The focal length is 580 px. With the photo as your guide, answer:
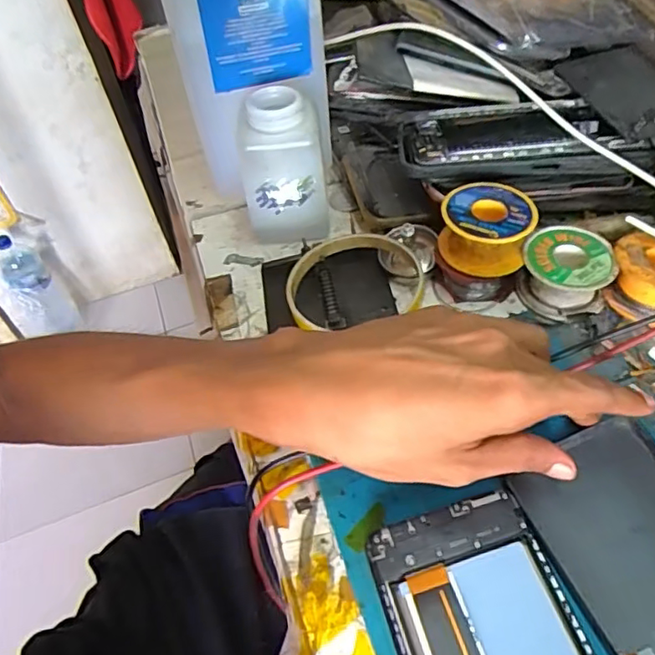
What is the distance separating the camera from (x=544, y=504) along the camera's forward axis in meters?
0.268

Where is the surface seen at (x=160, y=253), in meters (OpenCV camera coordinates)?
(-0.462, -0.209, 1.619)

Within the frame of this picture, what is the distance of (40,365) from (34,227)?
1.316 metres

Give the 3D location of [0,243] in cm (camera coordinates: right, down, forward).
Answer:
(-78.3, -20.3, 142.4)

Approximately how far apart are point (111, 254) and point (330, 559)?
1498 millimetres

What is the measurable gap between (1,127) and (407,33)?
48.29 inches

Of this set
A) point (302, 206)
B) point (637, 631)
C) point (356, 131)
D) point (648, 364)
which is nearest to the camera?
point (637, 631)

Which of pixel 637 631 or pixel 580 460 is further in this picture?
pixel 580 460

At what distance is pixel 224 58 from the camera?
0.370m

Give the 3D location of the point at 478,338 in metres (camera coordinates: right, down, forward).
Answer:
(0.062, 0.004, 0.236)

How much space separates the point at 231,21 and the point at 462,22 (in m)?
0.168

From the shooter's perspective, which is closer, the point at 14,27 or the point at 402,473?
the point at 402,473

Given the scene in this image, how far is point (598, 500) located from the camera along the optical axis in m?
0.269

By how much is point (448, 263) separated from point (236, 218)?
0.564 feet

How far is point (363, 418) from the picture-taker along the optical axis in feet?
0.750

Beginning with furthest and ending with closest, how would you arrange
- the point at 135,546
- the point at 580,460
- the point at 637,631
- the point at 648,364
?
1. the point at 135,546
2. the point at 648,364
3. the point at 580,460
4. the point at 637,631

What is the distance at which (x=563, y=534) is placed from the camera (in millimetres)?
259

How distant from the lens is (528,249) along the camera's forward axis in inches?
13.43

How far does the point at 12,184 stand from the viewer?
55.45 inches

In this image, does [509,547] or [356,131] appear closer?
[509,547]

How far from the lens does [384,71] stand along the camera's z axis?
380mm

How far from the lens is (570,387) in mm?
230

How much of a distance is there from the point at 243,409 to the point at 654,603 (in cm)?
19.0
